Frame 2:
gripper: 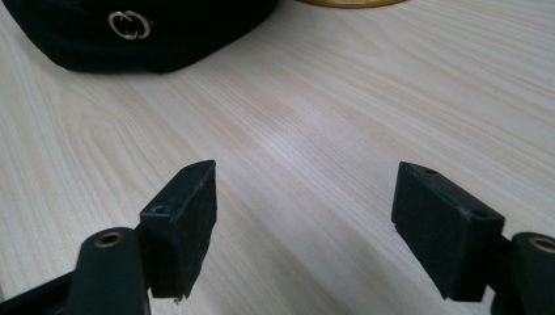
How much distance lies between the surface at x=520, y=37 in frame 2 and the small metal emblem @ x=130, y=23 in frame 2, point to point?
About 24.8 cm.
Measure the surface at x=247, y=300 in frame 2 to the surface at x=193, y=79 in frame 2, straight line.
About 14.3 cm.
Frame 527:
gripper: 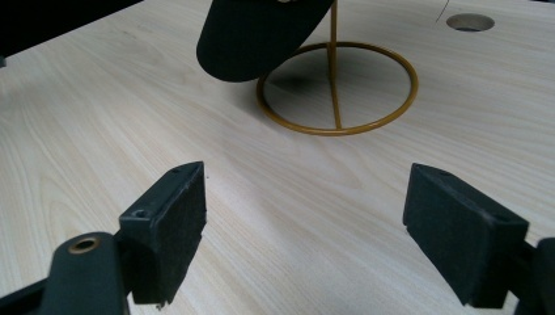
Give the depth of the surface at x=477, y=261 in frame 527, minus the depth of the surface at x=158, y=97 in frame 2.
-12.1 cm.
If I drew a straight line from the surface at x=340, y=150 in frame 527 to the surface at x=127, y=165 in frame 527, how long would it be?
About 18.7 cm.
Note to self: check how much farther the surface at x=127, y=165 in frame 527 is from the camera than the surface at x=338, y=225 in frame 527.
About 6.7 cm.
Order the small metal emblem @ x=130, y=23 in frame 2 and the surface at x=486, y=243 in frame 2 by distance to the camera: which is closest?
The surface at x=486, y=243 in frame 2.
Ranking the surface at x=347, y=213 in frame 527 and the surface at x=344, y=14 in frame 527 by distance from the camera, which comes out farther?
The surface at x=344, y=14 in frame 527.
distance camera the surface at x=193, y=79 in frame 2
About 19.4 cm.
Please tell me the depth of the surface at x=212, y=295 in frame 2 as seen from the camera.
About 11.8 cm.
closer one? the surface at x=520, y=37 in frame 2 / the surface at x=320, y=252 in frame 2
The surface at x=320, y=252 in frame 2.
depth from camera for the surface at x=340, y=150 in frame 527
About 23.0 cm.
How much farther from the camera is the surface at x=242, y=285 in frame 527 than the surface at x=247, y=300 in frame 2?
5.4 cm.
